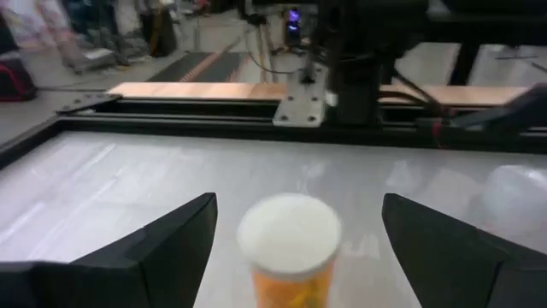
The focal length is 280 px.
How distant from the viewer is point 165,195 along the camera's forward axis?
238mm

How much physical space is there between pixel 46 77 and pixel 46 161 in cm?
389.2

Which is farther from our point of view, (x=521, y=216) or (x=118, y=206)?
(x=118, y=206)

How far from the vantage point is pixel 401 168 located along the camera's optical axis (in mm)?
249

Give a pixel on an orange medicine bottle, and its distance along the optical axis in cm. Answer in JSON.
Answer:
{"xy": [289, 251], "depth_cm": 11.1}

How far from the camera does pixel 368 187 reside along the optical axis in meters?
0.231

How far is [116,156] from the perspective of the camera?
0.293m

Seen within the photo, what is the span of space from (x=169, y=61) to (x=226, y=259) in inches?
145.20

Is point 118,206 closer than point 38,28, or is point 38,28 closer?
point 118,206

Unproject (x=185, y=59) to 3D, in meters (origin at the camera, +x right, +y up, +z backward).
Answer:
(-1.129, 1.204, -3.422)

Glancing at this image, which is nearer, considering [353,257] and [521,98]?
[353,257]

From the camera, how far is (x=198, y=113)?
0.353m

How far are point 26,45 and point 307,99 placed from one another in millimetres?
5454

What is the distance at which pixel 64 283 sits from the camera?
0.128 feet

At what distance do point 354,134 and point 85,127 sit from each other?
32.4 centimetres

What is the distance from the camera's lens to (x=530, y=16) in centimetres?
48.1

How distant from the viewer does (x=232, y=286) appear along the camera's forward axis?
0.549ft

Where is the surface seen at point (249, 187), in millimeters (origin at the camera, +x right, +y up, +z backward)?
(-23, -27, -240)
